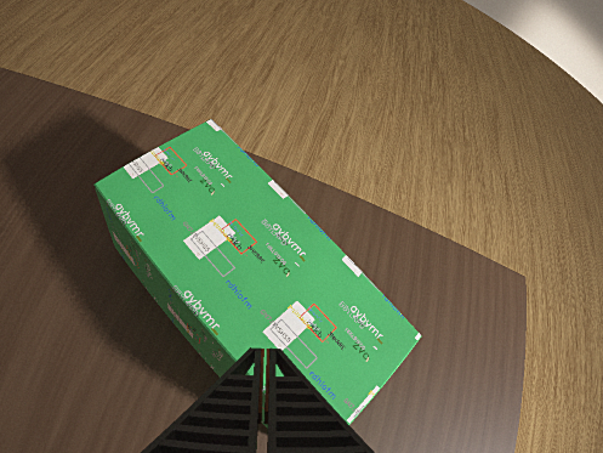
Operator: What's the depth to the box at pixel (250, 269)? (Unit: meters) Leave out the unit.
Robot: 0.174
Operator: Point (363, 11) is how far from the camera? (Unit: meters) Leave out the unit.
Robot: 2.421
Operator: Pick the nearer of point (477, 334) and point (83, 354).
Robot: point (83, 354)
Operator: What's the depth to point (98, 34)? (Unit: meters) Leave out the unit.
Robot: 1.590
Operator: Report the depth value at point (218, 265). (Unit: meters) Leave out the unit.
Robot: 0.170
